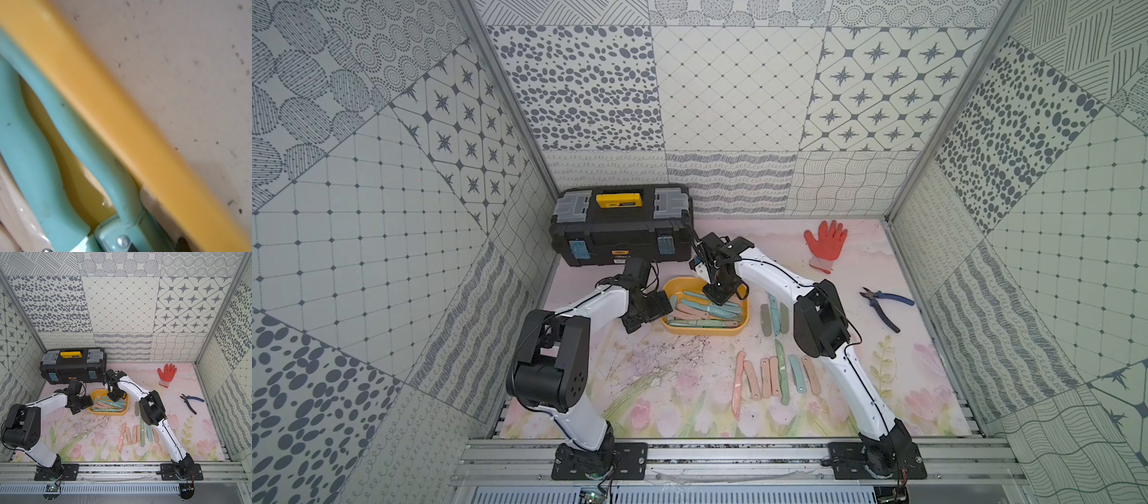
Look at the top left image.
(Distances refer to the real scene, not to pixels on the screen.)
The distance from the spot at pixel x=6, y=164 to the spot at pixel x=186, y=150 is 3.1 in.
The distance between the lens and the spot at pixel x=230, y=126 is 3.4 in.
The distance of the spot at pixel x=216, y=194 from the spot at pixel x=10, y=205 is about 3.8 in.
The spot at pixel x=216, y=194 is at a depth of 3.7 in.
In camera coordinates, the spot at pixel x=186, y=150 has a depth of 3.6 in.
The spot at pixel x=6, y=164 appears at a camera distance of 3.7 in.
